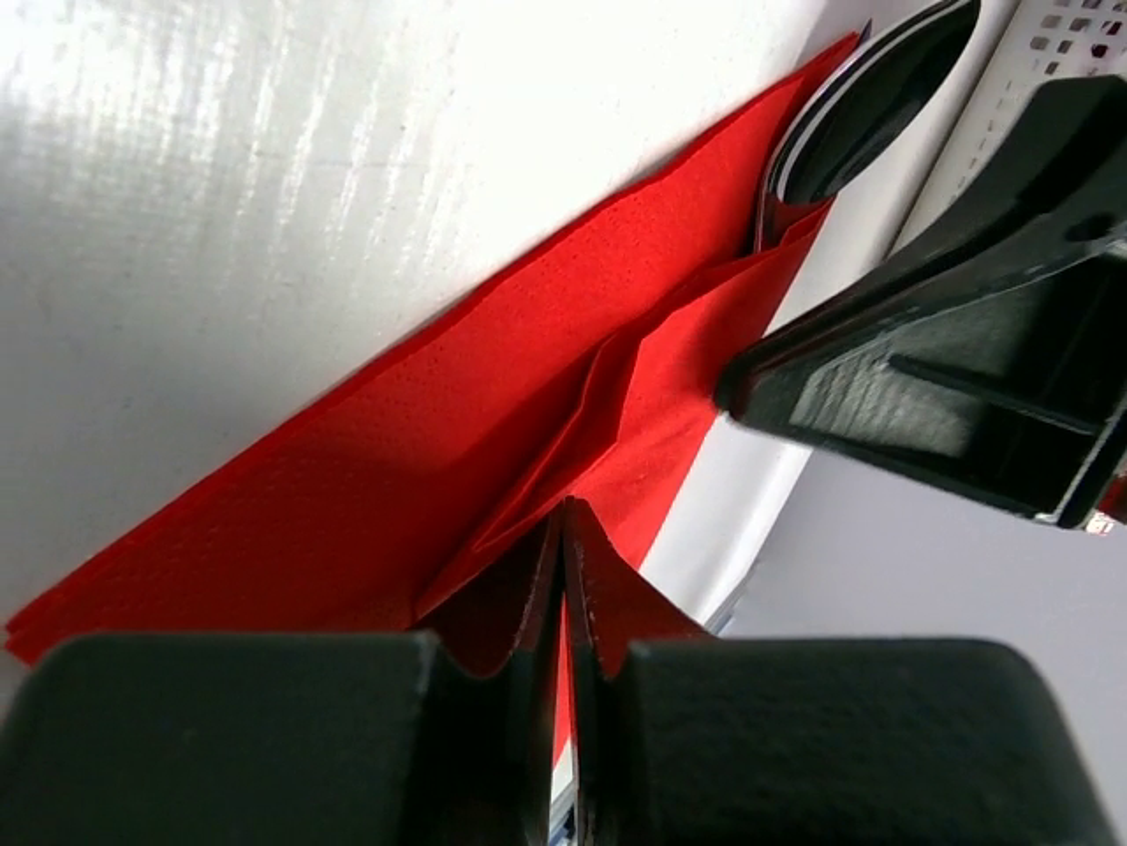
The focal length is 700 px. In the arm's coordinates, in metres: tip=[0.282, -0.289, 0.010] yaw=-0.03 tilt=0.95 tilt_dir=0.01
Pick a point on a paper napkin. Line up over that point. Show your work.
Paper napkin: at (439, 439)
Spot straight below the gripper: (533, 511)
Gap right in the image ≈ -0.022 m
Gap up in the image ≈ 0.045 m
Image right, in the arm's axes = (cos(yaw), sin(yaw)) = (cos(-0.03), sin(-0.03)) = (1.000, -0.030)
Image up, in the arm's axes = (-sin(yaw), cos(yaw)) = (0.030, 1.000)
Move = gap right · image right + gap up · image up = -0.022 · (1.000, -0.030) + 0.045 · (0.030, 1.000) = (-0.021, 0.046) m
Goal = tip + move = (0.282, -0.289) + (-0.021, 0.046) = (0.261, -0.243) m
Distance to move = √((-0.021)² + 0.046²) = 0.051 m
Lined up to begin with (within 0.02 m)? 0.051 ≥ 0.02, so no
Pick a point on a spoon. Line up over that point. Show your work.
Spoon: at (872, 89)
Spot straight below the gripper: (533, 511)
Gap right in the image ≈ 0.110 m
Gap up in the image ≈ 0.056 m
Image right, in the arm's axes = (cos(yaw), sin(yaw)) = (cos(-0.03), sin(-0.03)) = (1.000, -0.030)
Image up, in the arm's axes = (-sin(yaw), cos(yaw)) = (0.030, 1.000)
Move = gap right · image right + gap up · image up = 0.110 · (1.000, -0.030) + 0.056 · (0.030, 1.000) = (0.112, 0.053) m
Goal = tip + move = (0.282, -0.289) + (0.112, 0.053) = (0.394, -0.236) m
Distance to move = √(0.112² + 0.053²) = 0.124 m
Lined up to begin with (within 0.02 m)? 0.124 ≥ 0.02, so no
